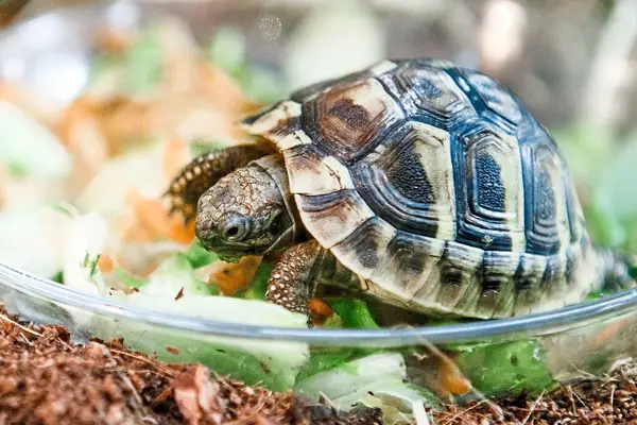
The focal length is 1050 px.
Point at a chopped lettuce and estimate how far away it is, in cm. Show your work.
Location: (216, 349)
Edge pixels: (95, 319), (307, 355)
Size in the image = √((307 − 95)² + (355 − 319)²) = 215 px
Actual size ≈ 3.8 cm
Distance = focal length × actual size / size in the image = 1050 × 3.8 / 215 = 18.6 cm
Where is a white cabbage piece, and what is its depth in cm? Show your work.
Location: (367, 385)
Edge pixels: (297, 383), (433, 396)
Size in the image = √((433 − 297)² + (396 − 383)²) = 137 px
Actual size ≈ 2.5 cm
Distance = focal length × actual size / size in the image = 1050 × 2.5 / 137 = 19.2 cm
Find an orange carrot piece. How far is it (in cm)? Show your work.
Location: (235, 274)
Edge pixels: (210, 282), (260, 262)
Size in the image = √((260 − 210)² + (282 − 262)²) = 54 px
Actual size ≈ 1.2 cm
Distance = focal length × actual size / size in the image = 1050 × 1.2 / 54 = 23.3 cm
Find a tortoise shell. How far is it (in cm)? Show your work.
Location: (434, 190)
Edge pixels: (275, 104), (590, 279)
Size in the image = √((590 − 275)² + (279 − 104)²) = 360 px
Actual size ≈ 7.6 cm
Distance = focal length × actual size / size in the image = 1050 × 7.6 / 360 = 22.2 cm
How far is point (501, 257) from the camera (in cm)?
21.9
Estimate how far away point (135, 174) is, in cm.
27.9
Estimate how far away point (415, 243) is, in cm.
21.3
